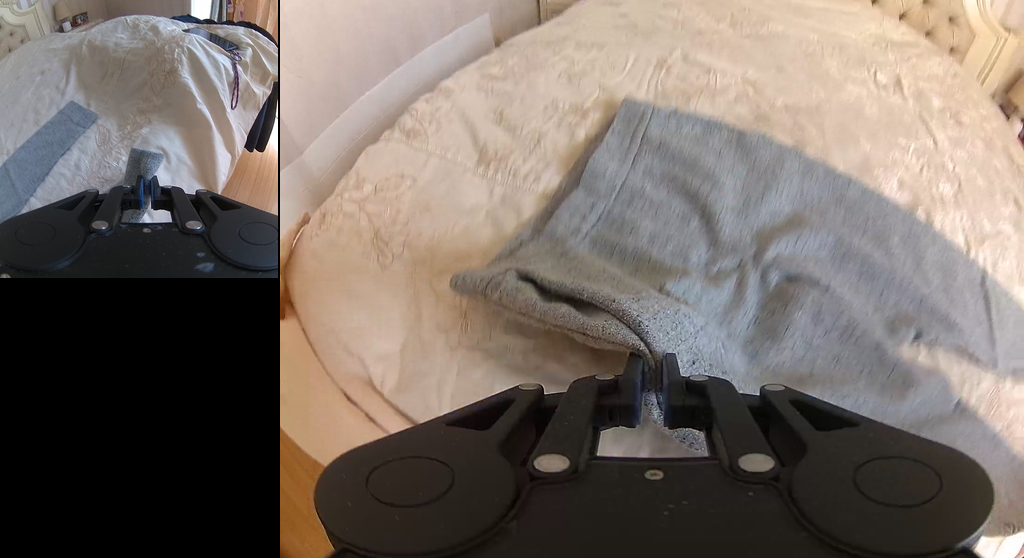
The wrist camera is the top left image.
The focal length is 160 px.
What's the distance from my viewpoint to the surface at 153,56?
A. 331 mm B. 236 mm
A. 331 mm
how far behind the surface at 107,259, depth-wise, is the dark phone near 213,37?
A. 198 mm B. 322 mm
B. 322 mm
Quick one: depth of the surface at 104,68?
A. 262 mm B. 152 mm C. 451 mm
C. 451 mm
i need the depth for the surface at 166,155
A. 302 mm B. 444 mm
A. 302 mm
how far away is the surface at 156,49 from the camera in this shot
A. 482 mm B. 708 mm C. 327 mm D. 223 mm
C. 327 mm
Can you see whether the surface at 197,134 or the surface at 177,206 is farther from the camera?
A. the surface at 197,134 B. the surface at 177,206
A. the surface at 197,134
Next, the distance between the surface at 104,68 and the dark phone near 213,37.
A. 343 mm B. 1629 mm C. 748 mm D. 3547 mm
A. 343 mm
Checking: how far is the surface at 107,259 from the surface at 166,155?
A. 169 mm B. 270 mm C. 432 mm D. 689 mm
B. 270 mm
